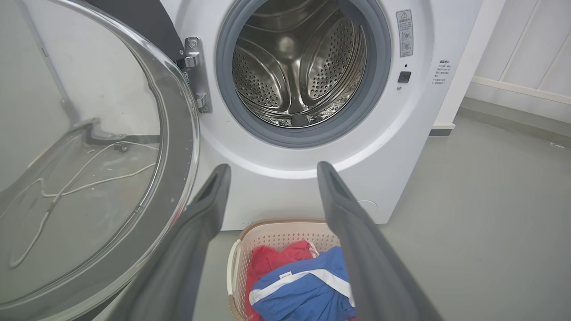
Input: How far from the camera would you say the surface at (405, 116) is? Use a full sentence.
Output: The surface at (405, 116) appears at a camera distance of 47.9 centimeters.
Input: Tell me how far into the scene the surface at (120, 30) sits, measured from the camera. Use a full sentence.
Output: The image puts the surface at (120, 30) at a depth of 22.1 centimeters.
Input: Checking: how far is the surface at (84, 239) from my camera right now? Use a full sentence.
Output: The surface at (84, 239) appears at a camera distance of 25.1 centimeters.
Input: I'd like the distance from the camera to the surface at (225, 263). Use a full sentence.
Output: Looking through the camera, the surface at (225, 263) is about 59.7 centimeters away.
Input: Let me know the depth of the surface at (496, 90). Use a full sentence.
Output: The estimated depth of the surface at (496, 90) from the camera is 148.4 centimeters.
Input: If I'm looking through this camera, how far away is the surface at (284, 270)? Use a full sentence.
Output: The camera's distance to the surface at (284, 270) comes out to 46.4 centimeters.
